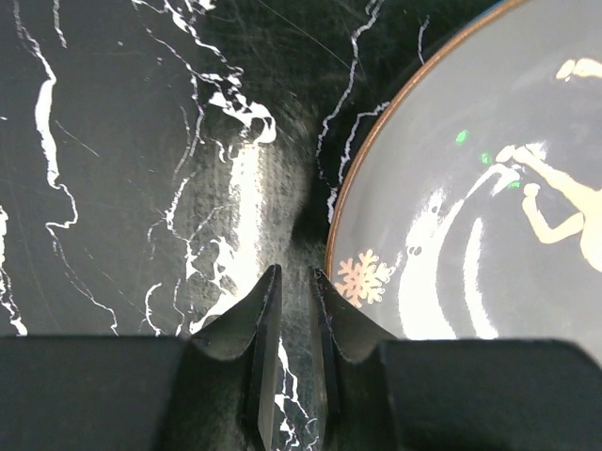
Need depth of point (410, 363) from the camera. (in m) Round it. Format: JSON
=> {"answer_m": 0.03}
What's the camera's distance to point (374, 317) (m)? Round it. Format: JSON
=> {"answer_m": 0.16}
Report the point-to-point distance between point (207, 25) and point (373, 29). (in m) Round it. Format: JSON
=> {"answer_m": 0.07}
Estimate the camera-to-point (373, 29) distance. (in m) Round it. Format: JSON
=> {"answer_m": 0.14}
